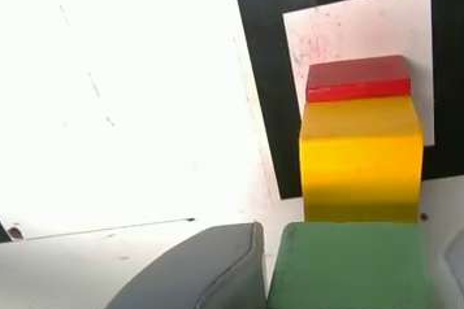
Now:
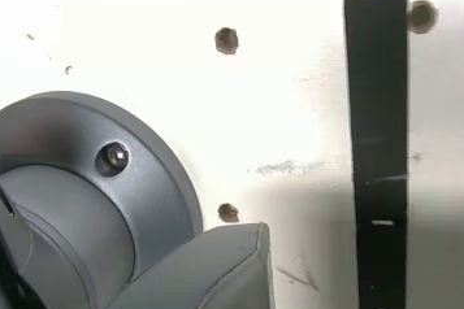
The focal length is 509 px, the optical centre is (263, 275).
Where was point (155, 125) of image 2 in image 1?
out of view
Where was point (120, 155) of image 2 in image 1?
out of view
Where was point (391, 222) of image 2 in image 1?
out of view
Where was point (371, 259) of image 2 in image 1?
out of view
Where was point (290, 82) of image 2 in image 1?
out of view
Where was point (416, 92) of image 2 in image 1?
out of view
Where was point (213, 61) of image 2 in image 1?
out of view
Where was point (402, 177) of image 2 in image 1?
out of view
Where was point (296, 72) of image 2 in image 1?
out of view
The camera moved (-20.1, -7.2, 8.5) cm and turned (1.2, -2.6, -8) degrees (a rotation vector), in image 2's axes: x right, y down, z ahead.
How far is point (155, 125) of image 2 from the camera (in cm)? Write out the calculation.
Match in image 1: out of view, so can't triangulate
Depth by eye ≈ 19.7 cm
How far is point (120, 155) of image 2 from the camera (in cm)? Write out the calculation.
Match in image 1: out of view, so can't triangulate
Depth by eye ≈ 19.4 cm
